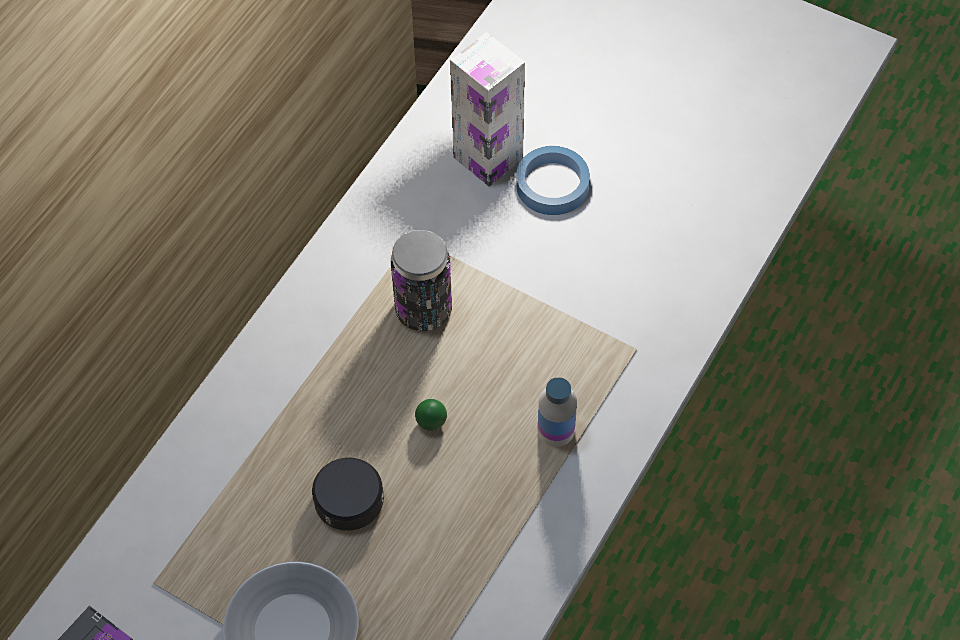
Operator: Depth of the bottle at (557, 413) from the viewer, in m? Number only.
Robot: 2.09
Operator: Measure the bottle at (557, 413) to the point at (339, 617), straight line. (in m) Number only.
Robot: 0.35
Operator: I want the one farther from the camera, the point at (28, 630) or the point at (441, 50).
Robot: point at (441, 50)
Operator: Find the depth of the box at (487, 108). (in m) Number only.
Robot: 2.22
Operator: For this image, determine the depth of the ball at (431, 414). (in m) Number only.
Robot: 2.14
Operator: please estimate depth for the point at (251, 601)
(in m) Number only.
Robot: 2.04
Operator: Estimate depth: the point at (339, 617). (in m) Number only.
Robot: 2.03
Operator: how far away is the box at (487, 108) from the ball at (431, 414)
(in m) Number only.
Robot: 0.40
